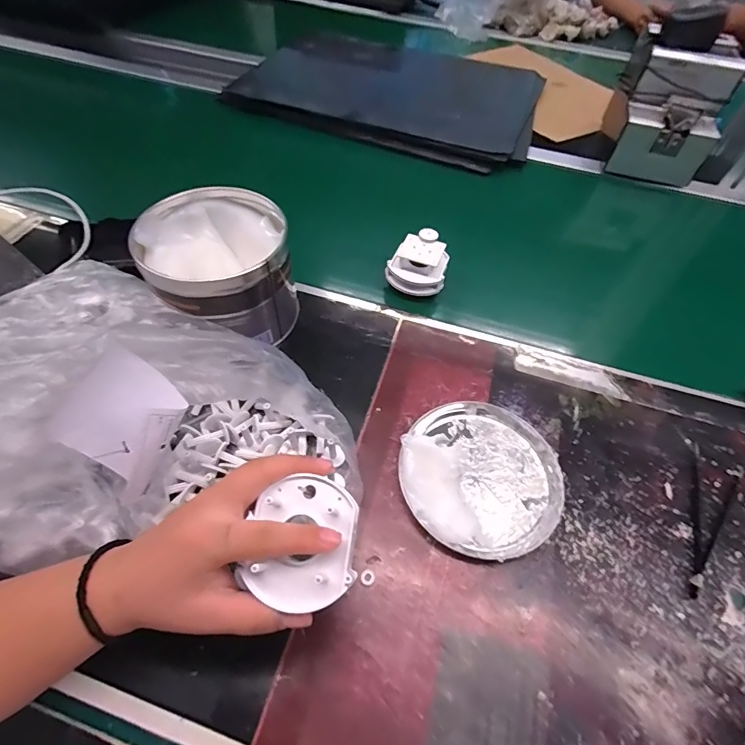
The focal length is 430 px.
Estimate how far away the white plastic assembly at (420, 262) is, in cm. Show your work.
Edge pixels: (423, 228), (423, 297)
Real size across the view: about 7.7 cm
Size in pixels = 297 - 228 = 69 px
Depth = focal length * real size / size in pixels = 430 * 7.7 / 69 = 48.0 cm
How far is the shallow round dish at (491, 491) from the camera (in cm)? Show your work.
Edge pixels: (398, 481), (564, 482)
Real size across the view: about 13.4 cm
Size in pixels = sqrt((564 - 398)^2 + (482 - 481)^2) = 166 px
Depth = focal length * real size / size in pixels = 430 * 13.4 / 166 = 34.7 cm
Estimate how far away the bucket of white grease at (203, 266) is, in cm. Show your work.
Edge pixels: (129, 252), (289, 252)
Real size across the view: about 15.2 cm
Size in pixels = 289 - 129 = 160 px
Depth = focal length * real size / size in pixels = 430 * 15.2 / 160 = 40.9 cm
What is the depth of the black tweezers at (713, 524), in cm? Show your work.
Edge pixels: (697, 441), (693, 598)
Real size across the view: about 12.4 cm
Size in pixels = sqrt((697 - 693)^2 + (598 - 441)^2) = 157 px
Depth = focal length * real size / size in pixels = 430 * 12.4 / 157 = 34.0 cm
